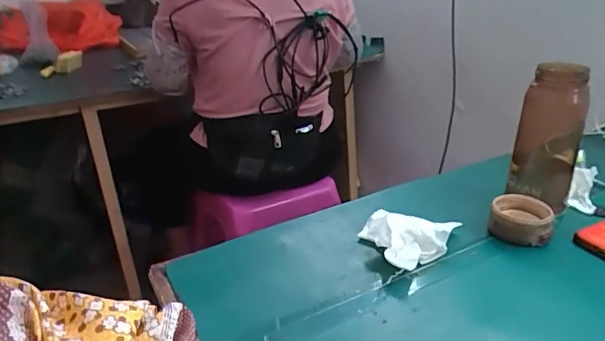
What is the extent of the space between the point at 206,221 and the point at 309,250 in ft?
2.354

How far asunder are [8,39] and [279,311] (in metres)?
1.269

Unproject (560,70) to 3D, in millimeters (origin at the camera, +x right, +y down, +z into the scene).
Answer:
(305, -118, 563)

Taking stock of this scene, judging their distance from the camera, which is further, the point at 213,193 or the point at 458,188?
the point at 213,193

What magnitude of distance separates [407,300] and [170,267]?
25.4 cm

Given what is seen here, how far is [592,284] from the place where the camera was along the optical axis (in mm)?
509

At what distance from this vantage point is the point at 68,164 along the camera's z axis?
5.237 ft

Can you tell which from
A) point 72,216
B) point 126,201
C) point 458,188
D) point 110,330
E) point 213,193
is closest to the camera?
point 110,330

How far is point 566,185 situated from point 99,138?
1.016 m

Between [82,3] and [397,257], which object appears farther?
[82,3]

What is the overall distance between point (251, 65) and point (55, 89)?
1.808 ft

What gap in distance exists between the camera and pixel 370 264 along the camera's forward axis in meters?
0.539

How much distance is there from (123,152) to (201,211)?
24.8 cm

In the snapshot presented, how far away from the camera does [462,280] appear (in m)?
0.508

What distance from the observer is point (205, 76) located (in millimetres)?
976

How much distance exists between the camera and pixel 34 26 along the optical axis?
127.7 centimetres

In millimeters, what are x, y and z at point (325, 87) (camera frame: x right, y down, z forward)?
(50, -181, 1032)

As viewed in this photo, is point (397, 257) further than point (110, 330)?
Yes

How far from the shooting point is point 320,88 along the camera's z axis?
1.020m

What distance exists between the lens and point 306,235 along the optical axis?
0.568m

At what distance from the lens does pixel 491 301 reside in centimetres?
48.1

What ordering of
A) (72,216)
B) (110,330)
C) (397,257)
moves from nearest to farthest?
1. (110,330)
2. (397,257)
3. (72,216)

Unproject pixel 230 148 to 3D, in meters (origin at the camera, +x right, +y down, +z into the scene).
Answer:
(-0.152, -0.047, 1.004)
